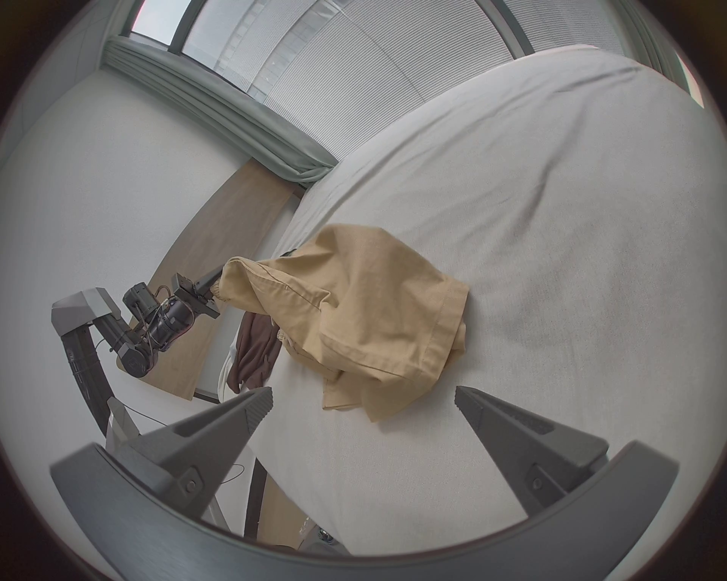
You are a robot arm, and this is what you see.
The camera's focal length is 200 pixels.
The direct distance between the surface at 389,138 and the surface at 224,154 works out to 109 cm.
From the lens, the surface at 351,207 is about 55 cm away.
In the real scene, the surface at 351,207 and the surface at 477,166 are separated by 37 cm, point to point.
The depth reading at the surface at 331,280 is 28 cm.
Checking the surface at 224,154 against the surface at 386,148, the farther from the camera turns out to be the surface at 224,154.
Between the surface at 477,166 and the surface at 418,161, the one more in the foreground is the surface at 477,166.
